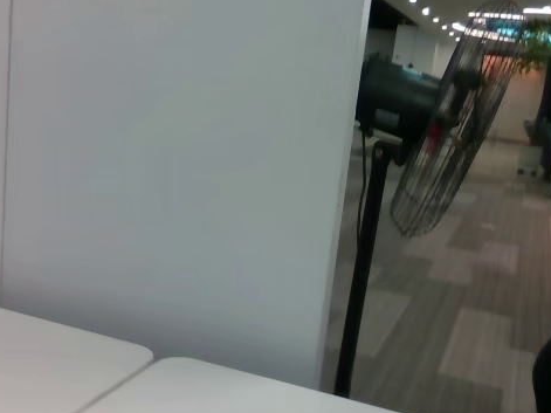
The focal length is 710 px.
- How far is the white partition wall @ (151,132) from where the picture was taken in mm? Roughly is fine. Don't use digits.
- seven hundred sixty millimetres
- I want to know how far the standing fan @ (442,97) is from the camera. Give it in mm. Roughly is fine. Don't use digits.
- one thousand four hundred two millimetres
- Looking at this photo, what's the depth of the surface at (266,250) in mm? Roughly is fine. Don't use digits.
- seven hundred thirty-nine millimetres
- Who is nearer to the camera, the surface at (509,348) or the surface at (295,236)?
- the surface at (295,236)
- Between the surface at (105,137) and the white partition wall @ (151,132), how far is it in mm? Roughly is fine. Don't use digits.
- fifty-six millimetres
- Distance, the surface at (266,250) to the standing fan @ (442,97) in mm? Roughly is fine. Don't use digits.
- seven hundred eighty-six millimetres
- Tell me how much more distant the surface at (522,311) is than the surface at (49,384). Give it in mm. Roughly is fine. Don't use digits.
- two thousand eight hundred sixty-five millimetres
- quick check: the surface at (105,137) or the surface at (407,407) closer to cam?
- the surface at (105,137)
